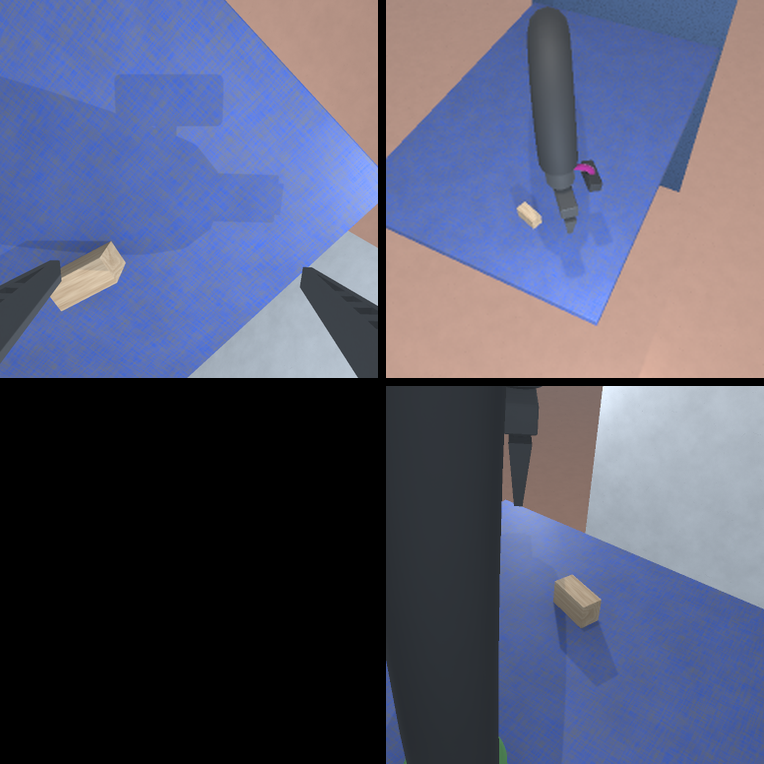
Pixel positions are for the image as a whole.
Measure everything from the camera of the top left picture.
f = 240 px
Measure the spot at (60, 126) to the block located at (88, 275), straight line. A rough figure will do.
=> 140 mm.
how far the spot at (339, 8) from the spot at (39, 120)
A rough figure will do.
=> 1287 mm.
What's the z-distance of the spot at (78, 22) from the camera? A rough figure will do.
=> 207 mm.
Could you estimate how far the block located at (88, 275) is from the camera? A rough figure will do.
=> 220 mm.
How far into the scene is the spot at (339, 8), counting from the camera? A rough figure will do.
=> 1006 mm.
